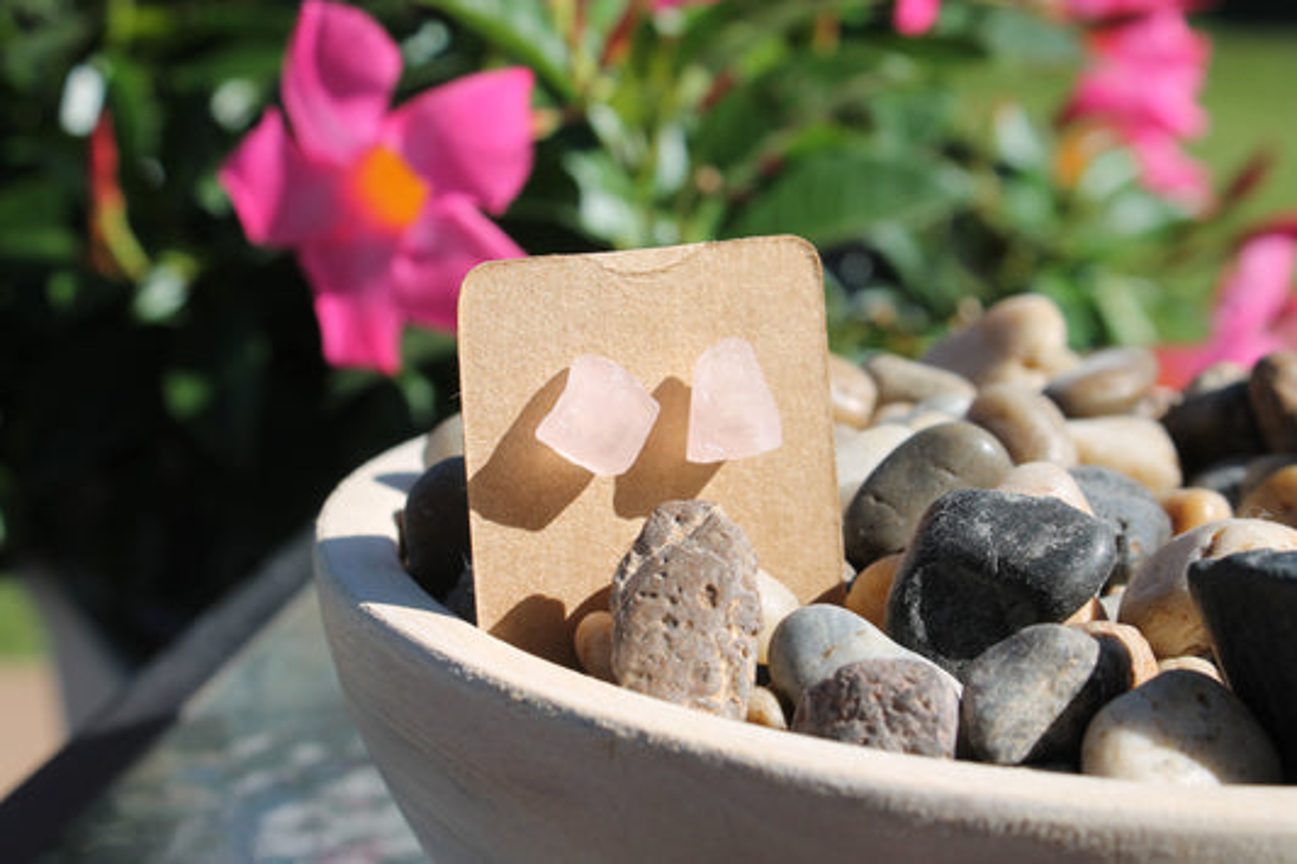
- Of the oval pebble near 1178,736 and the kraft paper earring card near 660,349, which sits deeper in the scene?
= kraft paper earring card
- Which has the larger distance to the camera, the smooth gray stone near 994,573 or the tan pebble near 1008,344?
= tan pebble
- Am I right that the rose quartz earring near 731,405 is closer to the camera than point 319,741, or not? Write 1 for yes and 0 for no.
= 1
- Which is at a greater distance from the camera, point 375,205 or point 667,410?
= point 375,205
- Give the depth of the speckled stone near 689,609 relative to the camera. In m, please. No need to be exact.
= 0.19
